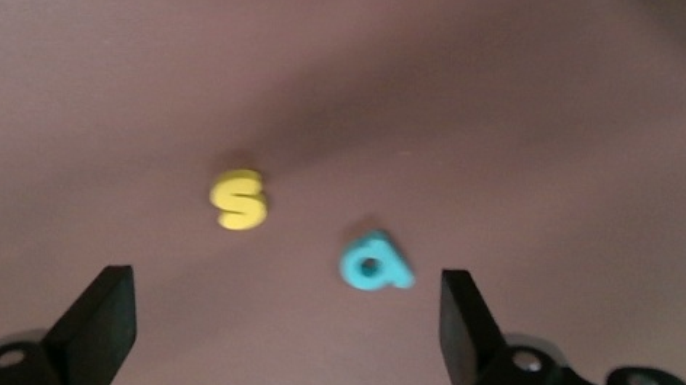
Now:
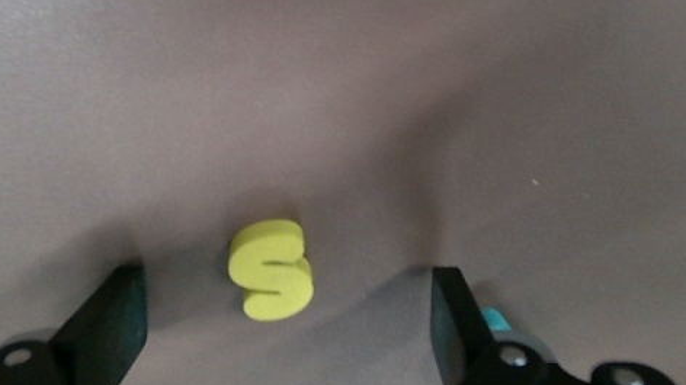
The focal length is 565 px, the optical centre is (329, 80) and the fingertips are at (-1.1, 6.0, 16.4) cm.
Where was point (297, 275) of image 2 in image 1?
[257, 203]
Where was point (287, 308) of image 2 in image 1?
[248, 223]
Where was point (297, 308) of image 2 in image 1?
[255, 224]
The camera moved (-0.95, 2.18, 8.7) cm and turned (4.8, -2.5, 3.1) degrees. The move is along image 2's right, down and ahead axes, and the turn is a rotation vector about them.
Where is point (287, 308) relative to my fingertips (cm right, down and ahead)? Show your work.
In image 1: (248, 223)
Lens distortion: small
Without the rotation = (248, 223) rotated by (-4.8, 2.5, -3.1) degrees = (281, 277)
Parallax in y = 277 - 308 = -31 px
Pixels from centre = 277 - 80 = 197 px
Depth = (focal length * move down - pixels from centre * move ahead) / parallax = (565 * 2.18 - 197 * 8.7) / (-31) = (1231.7 - 1713.9) / (-31) = -482.2 / (-31) = 15.6 cm
Right of the camera = (x - centre x) * depth / focal length = (287 - 329) * 15.6 / 565 = -1.2 cm
Down from the camera = (y - centre y) * depth / focal length = (308 - 80) * 15.6 / 565 = 6.3 cm
Offset = (right, down, depth) - fingertips = (-1.2, 6.3, 15.6) - (-1.1, 6.0, 16.4) = (-0.1, 0.3, -0.8) cm
Between the fingers? yes
